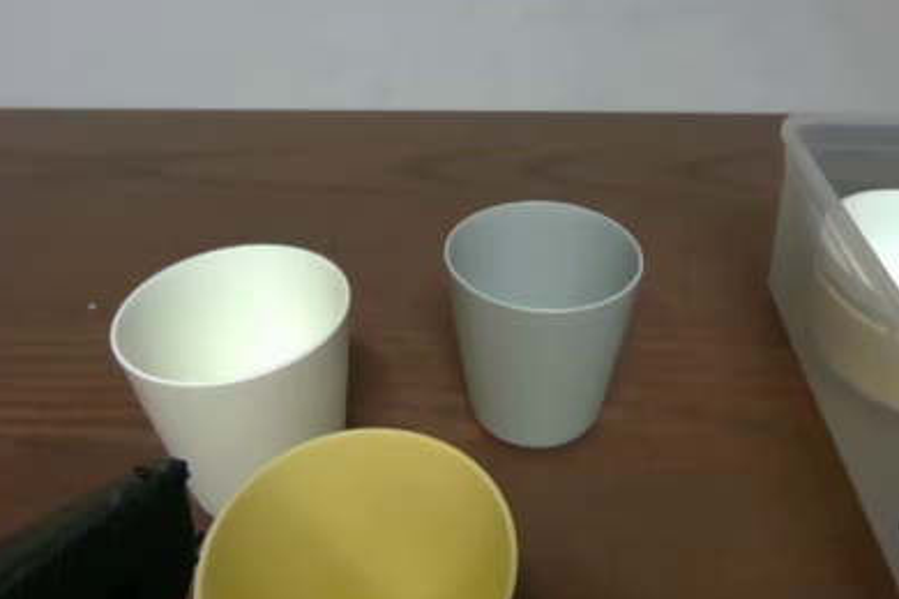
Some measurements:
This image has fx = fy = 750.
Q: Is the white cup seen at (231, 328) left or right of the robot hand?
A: left
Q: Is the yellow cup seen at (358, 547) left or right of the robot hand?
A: left
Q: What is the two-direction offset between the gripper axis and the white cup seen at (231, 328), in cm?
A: left by 11.9 centimetres; down by 9.2 centimetres
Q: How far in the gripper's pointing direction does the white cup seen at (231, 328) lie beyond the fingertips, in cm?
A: 17.4 centimetres
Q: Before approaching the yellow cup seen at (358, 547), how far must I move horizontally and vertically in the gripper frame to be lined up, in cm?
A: left by 5.3 centimetres; down by 11.5 centimetres
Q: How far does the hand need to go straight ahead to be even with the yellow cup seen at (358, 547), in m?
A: 0.090 metres
